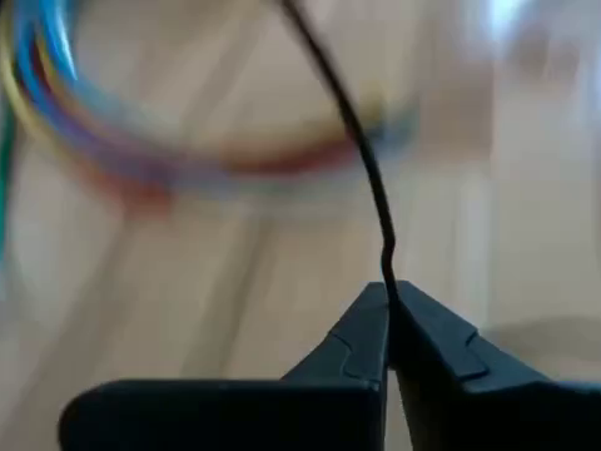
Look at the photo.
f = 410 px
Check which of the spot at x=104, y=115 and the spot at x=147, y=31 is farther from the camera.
The more distant is the spot at x=147, y=31.
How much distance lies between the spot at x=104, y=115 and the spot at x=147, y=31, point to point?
Close to 80 mm.
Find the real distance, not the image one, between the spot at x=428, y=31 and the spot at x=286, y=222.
Looks like 139 mm.
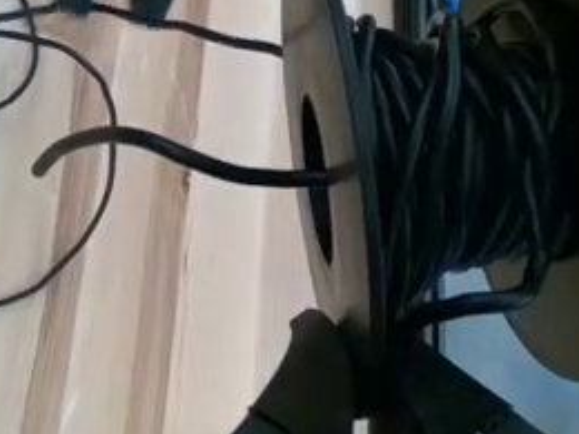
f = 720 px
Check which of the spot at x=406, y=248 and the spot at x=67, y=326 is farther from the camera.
The more distant is the spot at x=67, y=326.
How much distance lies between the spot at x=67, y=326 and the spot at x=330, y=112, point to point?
Close to 190 mm.
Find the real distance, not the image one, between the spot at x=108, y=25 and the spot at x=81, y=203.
Looks like 82 mm.
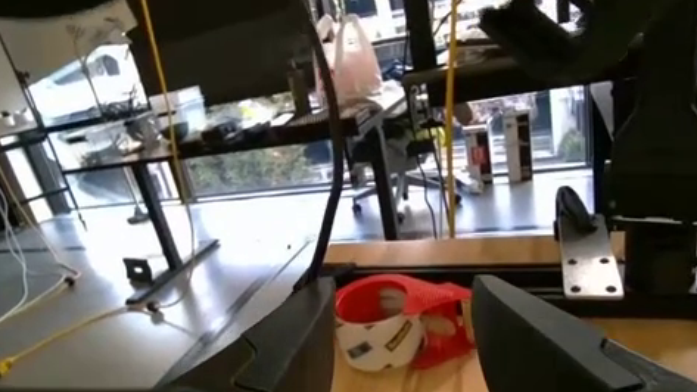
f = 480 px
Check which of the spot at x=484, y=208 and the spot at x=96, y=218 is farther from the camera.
The more distant is the spot at x=96, y=218.
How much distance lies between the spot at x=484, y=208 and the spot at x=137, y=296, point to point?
Close to 2058 mm.
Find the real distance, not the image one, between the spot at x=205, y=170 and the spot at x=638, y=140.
Looks like 3708 mm.
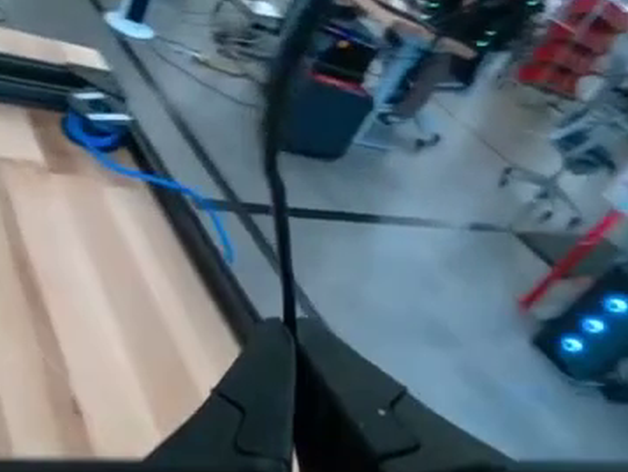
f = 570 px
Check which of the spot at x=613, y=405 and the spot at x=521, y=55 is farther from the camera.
The more distant is the spot at x=521, y=55.
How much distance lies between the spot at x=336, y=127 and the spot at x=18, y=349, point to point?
Close to 2736 mm.
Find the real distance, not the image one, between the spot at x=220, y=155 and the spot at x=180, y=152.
Looks like 228 mm.
